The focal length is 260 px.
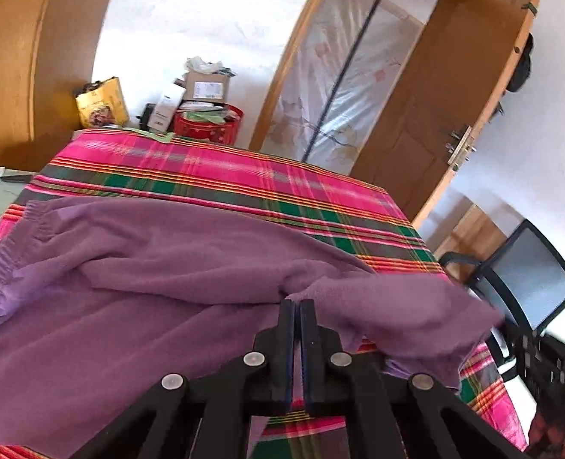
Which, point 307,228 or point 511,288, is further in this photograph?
point 511,288

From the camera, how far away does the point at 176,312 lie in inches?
8.69

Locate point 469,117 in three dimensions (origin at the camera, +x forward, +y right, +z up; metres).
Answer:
(0.739, 0.692, 0.431)

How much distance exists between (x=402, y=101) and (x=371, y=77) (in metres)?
0.281

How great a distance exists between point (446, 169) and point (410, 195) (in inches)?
9.89

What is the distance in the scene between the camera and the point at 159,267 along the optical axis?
0.229m

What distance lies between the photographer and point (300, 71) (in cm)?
140.8

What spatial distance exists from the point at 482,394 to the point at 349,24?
5.951ft

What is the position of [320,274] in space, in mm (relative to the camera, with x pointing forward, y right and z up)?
(273, 40, -48)

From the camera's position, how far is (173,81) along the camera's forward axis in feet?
3.513

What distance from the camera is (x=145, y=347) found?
7.28 inches

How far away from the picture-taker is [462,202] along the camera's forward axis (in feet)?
3.859

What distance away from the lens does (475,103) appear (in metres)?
0.711

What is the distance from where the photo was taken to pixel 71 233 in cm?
21.9

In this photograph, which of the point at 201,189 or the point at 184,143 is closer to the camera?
the point at 201,189

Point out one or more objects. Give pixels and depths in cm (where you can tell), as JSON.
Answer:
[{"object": "red basket", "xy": [208, 128], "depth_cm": 101.8}, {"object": "open wooden door", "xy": [450, 117], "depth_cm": 86.6}, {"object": "purple fleece garment", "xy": [137, 292], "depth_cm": 21.7}, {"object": "wooden wardrobe", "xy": [9, 65]}, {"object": "black office chair", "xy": [532, 288]}]

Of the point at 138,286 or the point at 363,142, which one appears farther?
the point at 363,142

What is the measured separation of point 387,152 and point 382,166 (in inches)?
3.71
